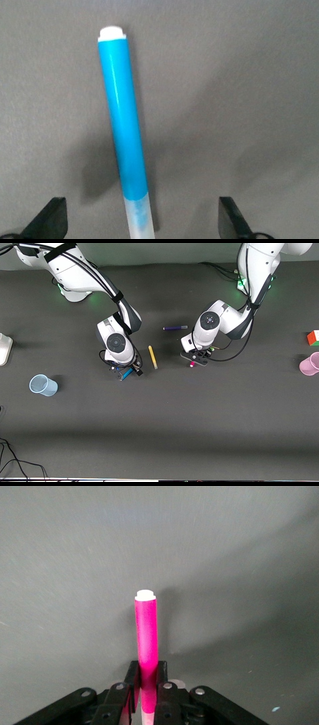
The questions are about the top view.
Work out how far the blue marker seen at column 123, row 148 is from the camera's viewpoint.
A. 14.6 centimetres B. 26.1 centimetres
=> A. 14.6 centimetres
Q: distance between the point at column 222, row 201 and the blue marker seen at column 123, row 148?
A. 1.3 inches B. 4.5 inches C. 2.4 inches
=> C. 2.4 inches
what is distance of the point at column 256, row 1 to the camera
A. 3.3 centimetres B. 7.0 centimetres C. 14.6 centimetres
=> C. 14.6 centimetres
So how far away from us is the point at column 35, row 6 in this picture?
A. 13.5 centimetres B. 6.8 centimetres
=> A. 13.5 centimetres
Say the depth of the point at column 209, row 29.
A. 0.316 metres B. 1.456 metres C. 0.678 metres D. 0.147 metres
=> D. 0.147 metres
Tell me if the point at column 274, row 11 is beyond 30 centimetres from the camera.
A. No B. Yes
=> A. No
